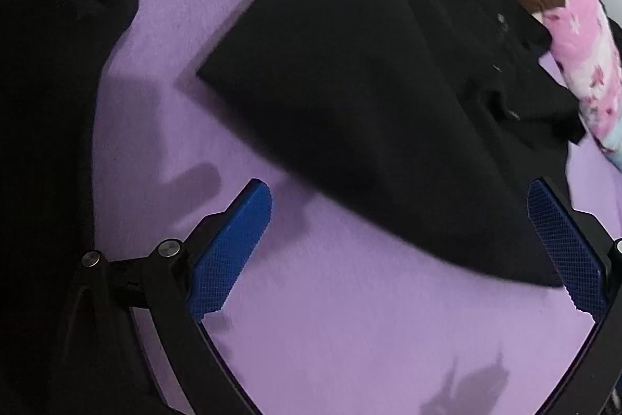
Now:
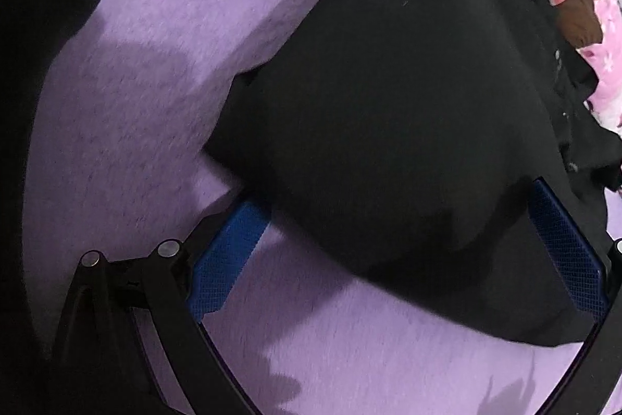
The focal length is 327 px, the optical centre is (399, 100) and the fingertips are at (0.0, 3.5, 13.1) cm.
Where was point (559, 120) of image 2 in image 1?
[486, 72]
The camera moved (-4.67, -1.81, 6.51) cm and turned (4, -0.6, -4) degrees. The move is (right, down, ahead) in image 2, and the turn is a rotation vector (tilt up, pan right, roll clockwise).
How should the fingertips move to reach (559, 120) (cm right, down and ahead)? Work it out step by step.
Match in image 1: (486, 72)
Lens distortion: too large to triangulate
Depth by eye ≈ 26.8 cm
Right of the camera ≈ 14.4 cm
Down from the camera ≈ 1.8 cm
From the fingertips = (right, down, depth) − fingertips = (14.4, 1.8, 26.8) − (0.0, 3.5, 13.1) = (14.4, -1.7, 13.7) cm
Would the fingertips close on that exact spot? no
